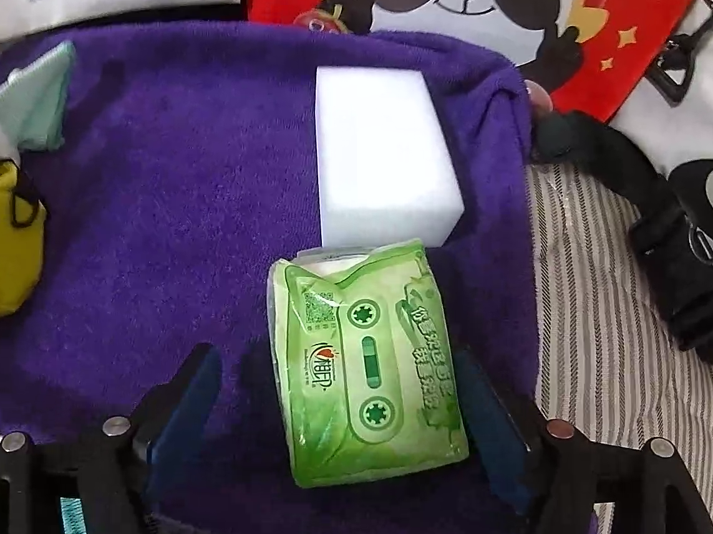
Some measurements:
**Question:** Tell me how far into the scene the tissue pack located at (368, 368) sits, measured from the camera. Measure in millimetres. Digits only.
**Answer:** 106

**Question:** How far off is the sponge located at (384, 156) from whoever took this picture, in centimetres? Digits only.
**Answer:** 13.7

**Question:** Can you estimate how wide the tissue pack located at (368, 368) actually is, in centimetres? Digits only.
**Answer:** 5.2

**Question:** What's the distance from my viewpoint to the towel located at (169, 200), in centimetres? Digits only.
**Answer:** 15.9

